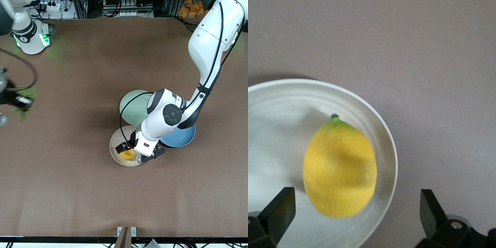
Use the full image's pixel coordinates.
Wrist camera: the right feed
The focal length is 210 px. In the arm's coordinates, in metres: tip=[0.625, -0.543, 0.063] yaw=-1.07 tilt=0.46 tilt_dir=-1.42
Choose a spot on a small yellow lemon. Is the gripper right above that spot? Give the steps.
Small yellow lemon: at (339, 168)
Where the gripper would land: (358, 199)
Gap right in the image ≈ -0.012 m
Gap up in the image ≈ 0.027 m
Image right, in the arm's axes = (cos(yaw), sin(yaw)) = (cos(-1.07), sin(-1.07)) = (0.480, -0.877)
Image up, in the arm's axes = (-sin(yaw), cos(yaw)) = (0.877, 0.480)
Move = gap right × image right + gap up × image up = -0.012 × (0.480, -0.877) + 0.027 × (0.877, 0.480) = (0.018, 0.023) m
New position = tip + move = (0.625, -0.543) + (0.018, 0.023) = (0.643, -0.520) m
Distance to move = √(0.018² + 0.023²) = 0.029 m
Lined up (within 0.02 m)? 0.029 ≥ 0.02, so no
